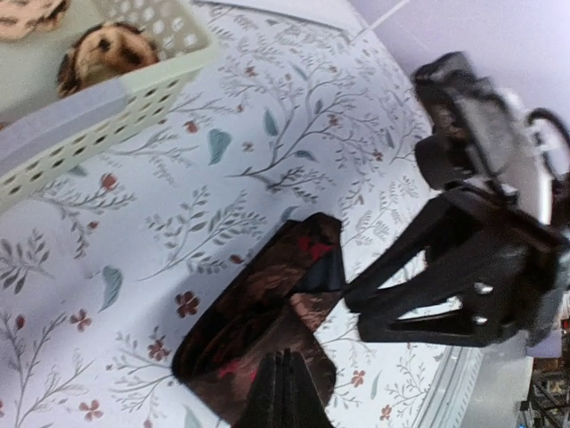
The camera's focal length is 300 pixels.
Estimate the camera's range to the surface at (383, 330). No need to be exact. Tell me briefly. Roughly 13 centimeters.
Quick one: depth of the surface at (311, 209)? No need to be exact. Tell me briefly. Somewhere near 27 centimeters.
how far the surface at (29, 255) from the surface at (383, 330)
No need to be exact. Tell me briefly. ~20 centimeters
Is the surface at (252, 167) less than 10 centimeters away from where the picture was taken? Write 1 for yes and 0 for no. 0
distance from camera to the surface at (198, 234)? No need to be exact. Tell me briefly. Somewhere near 20 centimeters.
